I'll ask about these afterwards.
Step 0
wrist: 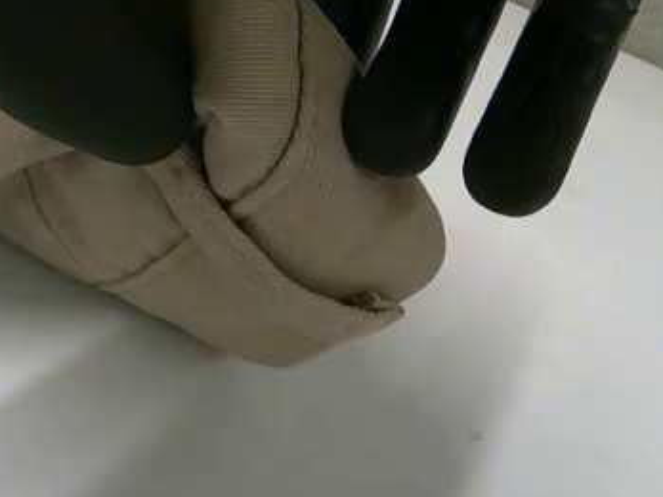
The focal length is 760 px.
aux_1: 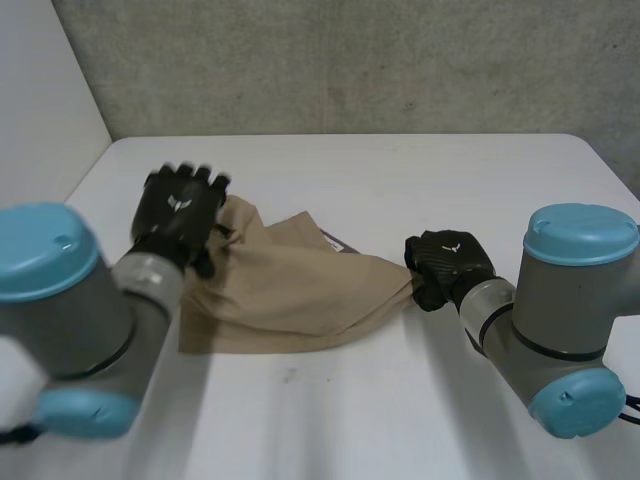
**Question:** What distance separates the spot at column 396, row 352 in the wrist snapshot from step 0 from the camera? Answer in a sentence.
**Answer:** I'd say 207 millimetres.

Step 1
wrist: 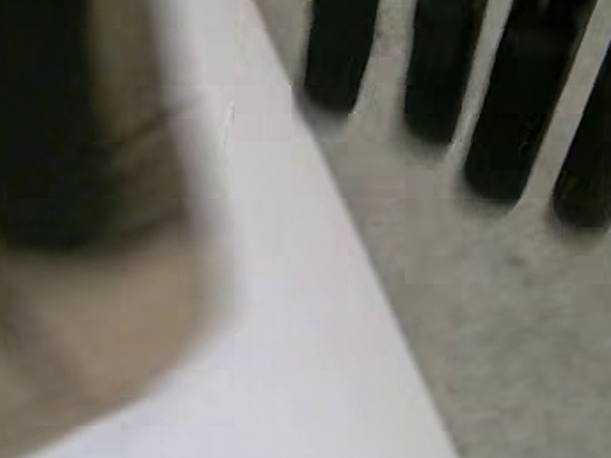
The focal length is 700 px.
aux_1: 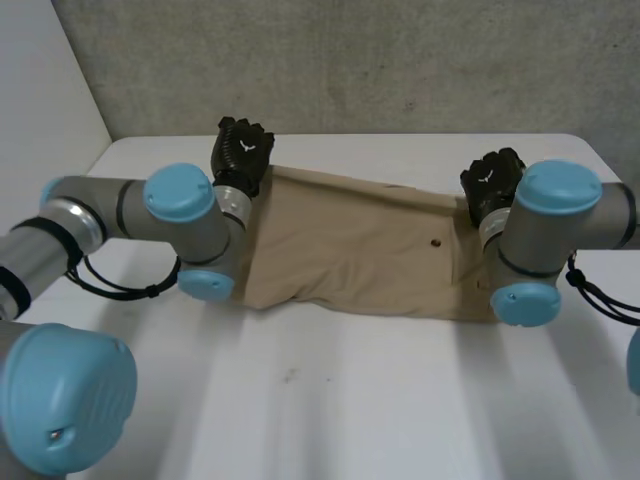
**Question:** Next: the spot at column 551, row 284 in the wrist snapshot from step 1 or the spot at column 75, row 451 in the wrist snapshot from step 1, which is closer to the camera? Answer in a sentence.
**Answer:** That would be the spot at column 75, row 451 in the wrist snapshot from step 1.

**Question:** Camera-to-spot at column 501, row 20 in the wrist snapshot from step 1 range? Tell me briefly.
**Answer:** Somewhere near 505 millimetres.

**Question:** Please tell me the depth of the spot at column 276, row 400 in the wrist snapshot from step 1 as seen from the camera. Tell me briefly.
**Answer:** Roughly 328 millimetres from the viewpoint.

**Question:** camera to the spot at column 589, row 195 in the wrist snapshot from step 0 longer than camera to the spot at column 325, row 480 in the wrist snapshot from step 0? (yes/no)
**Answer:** yes

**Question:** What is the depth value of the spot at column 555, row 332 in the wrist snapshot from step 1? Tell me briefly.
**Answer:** Around 535 millimetres.

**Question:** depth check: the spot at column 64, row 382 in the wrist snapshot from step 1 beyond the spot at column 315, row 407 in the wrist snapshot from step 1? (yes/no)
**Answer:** no

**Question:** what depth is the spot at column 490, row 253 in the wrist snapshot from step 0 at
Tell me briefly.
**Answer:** 264 millimetres from the camera.

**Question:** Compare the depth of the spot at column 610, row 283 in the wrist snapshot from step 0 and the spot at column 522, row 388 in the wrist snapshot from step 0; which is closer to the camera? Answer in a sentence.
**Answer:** The nearer one is the spot at column 522, row 388 in the wrist snapshot from step 0.

